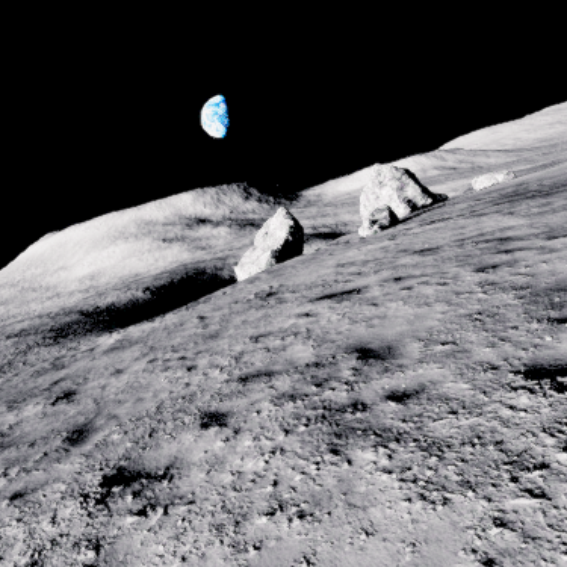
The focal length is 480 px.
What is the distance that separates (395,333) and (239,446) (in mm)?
2470

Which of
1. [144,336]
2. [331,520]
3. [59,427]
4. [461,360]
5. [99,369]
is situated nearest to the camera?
[331,520]

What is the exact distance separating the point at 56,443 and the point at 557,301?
21.8 ft

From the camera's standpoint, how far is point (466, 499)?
3041mm

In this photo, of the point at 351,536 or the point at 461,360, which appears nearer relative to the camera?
the point at 351,536

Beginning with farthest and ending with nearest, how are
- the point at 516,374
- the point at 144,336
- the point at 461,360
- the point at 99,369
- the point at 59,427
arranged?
the point at 144,336, the point at 99,369, the point at 59,427, the point at 461,360, the point at 516,374

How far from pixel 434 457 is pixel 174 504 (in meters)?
2.17

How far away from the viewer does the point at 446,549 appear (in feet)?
9.08

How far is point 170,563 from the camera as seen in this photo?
3.72 m

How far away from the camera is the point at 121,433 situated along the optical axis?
6711 mm

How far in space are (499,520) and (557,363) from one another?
1.79 metres

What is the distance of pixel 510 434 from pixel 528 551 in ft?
3.29

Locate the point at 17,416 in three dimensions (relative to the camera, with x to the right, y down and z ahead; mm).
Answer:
(-4690, 2290, 10220)

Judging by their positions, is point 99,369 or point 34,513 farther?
point 99,369

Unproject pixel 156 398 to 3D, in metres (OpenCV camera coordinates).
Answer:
(-1.74, 1.59, 7.75)

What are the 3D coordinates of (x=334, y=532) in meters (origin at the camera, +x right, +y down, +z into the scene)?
(0.36, 1.52, 3.27)

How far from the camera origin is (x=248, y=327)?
1055cm

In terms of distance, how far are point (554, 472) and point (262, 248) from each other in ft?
140

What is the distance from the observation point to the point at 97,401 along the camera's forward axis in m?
8.96

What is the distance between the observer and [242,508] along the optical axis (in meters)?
3.95

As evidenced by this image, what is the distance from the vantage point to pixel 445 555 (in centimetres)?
274

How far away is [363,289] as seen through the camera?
991 cm

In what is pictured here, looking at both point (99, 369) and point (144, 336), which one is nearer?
point (99, 369)
